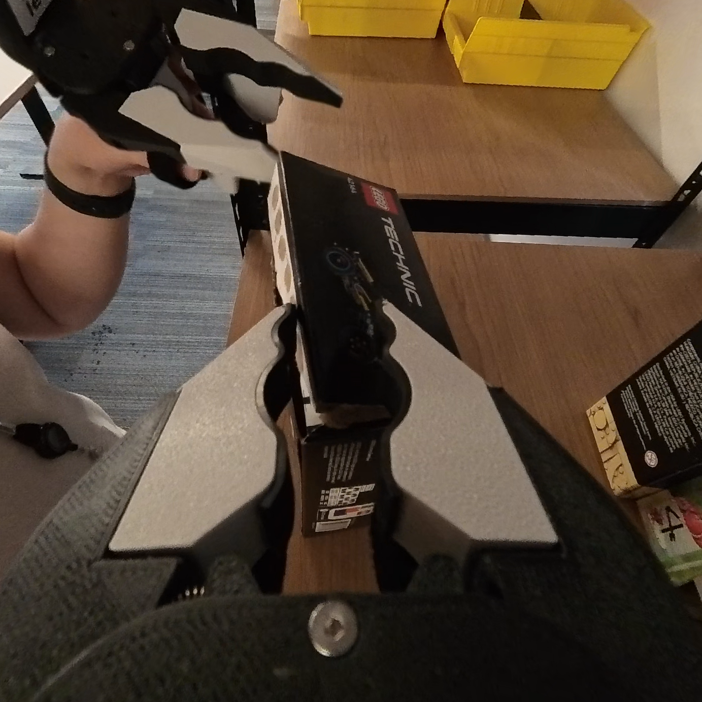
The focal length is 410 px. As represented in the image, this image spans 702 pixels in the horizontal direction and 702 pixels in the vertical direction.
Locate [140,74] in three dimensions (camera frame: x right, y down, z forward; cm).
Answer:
(-11.8, -15.6, 22.3)

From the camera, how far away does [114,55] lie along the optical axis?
0.212 metres

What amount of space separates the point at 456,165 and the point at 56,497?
61.6cm

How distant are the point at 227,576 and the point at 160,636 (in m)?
0.011

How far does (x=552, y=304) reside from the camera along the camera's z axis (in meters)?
0.449

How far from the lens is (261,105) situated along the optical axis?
0.257 metres

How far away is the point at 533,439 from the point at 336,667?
55 millimetres

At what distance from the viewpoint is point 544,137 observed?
647mm

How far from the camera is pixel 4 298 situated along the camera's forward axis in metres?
0.371

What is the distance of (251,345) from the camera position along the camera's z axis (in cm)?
10.9

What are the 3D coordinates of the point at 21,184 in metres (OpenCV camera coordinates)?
(-1.924, -0.981, 2.310)

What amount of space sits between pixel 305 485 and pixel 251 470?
0.103 meters

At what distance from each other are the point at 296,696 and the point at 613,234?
28.30 inches

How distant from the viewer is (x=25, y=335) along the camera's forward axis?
0.413 meters

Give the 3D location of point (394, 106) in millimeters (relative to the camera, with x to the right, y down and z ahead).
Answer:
(71, -409, 674)

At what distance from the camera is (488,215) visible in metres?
0.571

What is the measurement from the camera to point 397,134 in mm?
628
